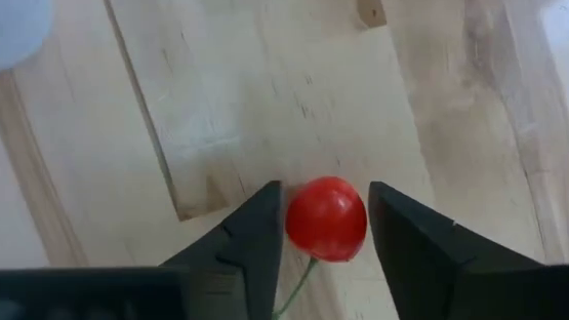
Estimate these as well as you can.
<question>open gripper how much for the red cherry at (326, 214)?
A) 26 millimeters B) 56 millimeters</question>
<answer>A) 26 millimeters</answer>
